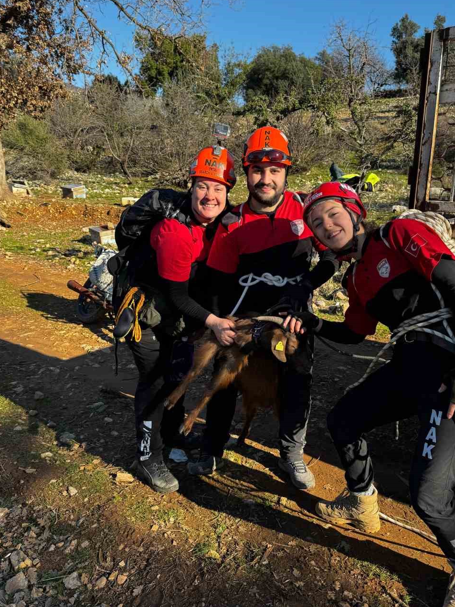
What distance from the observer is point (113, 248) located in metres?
8.86

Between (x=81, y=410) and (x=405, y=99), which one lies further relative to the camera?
(x=405, y=99)

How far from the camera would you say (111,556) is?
286 centimetres

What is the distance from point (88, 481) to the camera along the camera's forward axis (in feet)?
11.5

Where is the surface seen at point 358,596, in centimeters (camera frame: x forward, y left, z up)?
(258, -71, -159)

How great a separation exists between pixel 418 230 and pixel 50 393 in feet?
12.8

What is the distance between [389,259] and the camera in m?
2.49

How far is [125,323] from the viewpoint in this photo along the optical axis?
3039 millimetres

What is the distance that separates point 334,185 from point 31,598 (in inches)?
111

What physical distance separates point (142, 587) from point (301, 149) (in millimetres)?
17582

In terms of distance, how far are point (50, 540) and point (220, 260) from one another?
2073 millimetres

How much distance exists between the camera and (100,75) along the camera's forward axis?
14571 mm

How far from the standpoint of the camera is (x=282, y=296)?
3.09 meters

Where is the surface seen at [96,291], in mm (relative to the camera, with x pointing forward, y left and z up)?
(6881, 1883, 179)

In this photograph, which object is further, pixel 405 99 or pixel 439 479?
pixel 405 99

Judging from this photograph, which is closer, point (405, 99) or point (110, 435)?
point (110, 435)

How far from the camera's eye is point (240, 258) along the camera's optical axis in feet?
10.5

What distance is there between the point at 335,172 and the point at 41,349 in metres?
4.16

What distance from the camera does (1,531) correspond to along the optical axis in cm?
305

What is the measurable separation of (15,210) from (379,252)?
12.7m

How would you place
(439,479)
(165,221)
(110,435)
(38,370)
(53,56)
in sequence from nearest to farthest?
(439,479)
(165,221)
(110,435)
(38,370)
(53,56)

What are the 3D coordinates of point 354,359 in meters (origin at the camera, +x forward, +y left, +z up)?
(5.60, -1.50, -0.66)

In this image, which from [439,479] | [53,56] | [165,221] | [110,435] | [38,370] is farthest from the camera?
[53,56]
